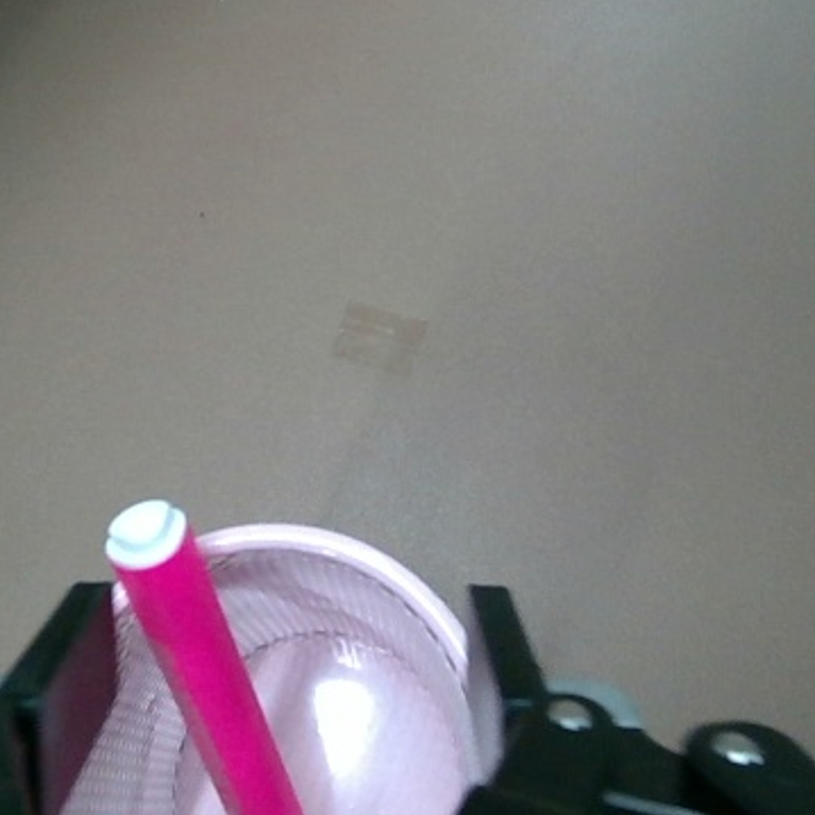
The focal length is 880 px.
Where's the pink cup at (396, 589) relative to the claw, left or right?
right
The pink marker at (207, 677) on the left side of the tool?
Yep
